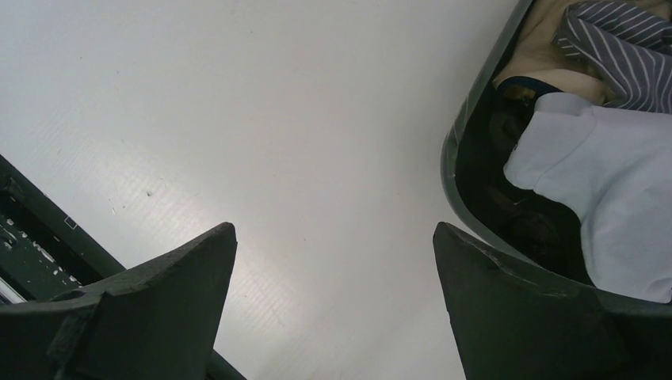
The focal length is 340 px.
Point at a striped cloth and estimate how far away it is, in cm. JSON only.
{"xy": [612, 35], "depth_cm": 24.1}
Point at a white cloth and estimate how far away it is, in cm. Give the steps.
Pixel: (591, 157)
Endpoints: (588, 104), (588, 273)
Apparent size = 273 − 104 = 169 px
True size ≈ 11.4 cm
Distance from the camera = focal length × true size / apparent size = 340 × 11.4 / 169 = 22.9 cm
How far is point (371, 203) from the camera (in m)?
0.32
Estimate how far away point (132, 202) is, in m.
0.32
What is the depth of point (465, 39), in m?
0.31
